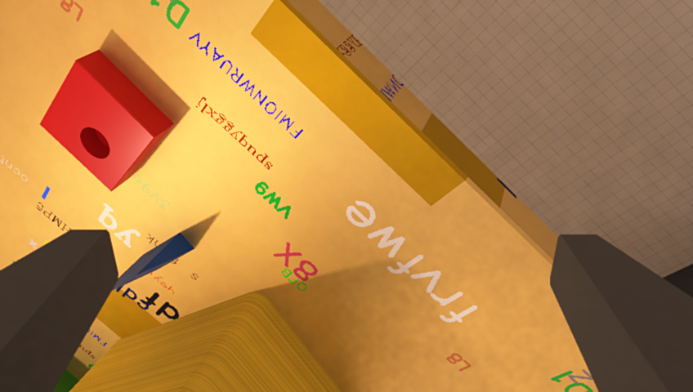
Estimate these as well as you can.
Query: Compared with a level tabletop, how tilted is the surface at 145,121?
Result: 89 deg
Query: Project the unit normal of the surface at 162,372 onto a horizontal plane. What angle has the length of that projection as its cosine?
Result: 0 deg
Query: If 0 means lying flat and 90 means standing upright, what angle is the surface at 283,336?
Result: 90 deg
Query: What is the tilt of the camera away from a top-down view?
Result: 38 deg
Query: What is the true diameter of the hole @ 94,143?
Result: 2.3cm
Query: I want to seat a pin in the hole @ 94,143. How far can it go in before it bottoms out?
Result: 1.4cm
